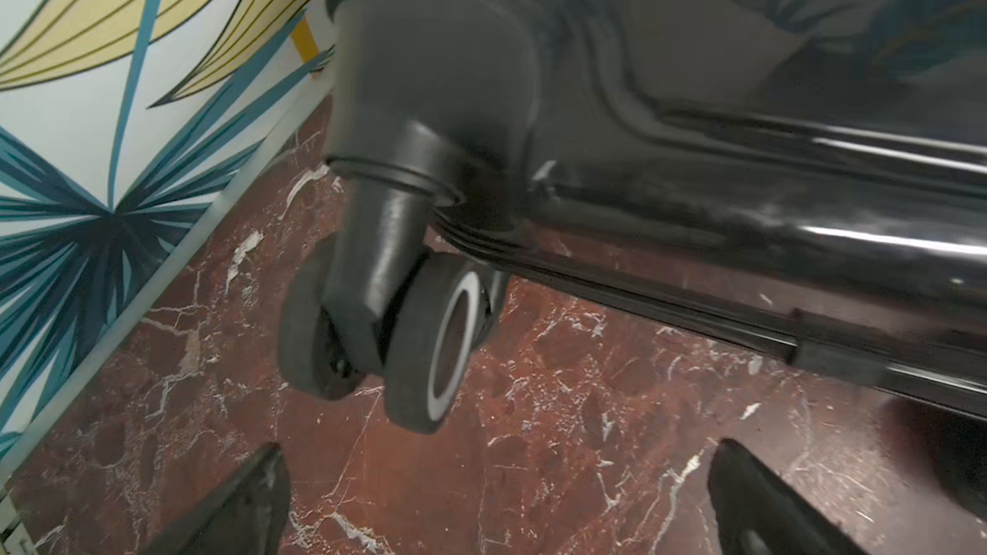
[request] How much up-down offset separates the wheel at (441, 311) from the TCP's approach line in the tool frame in m? Roughly is fine.
[reply] Up by 0.02m
[request] Measured only along the gripper's pointing direction, how far away from the fingertips is the wheel at (441, 311) in m? Roughly is fine.
[reply] ~0.02m
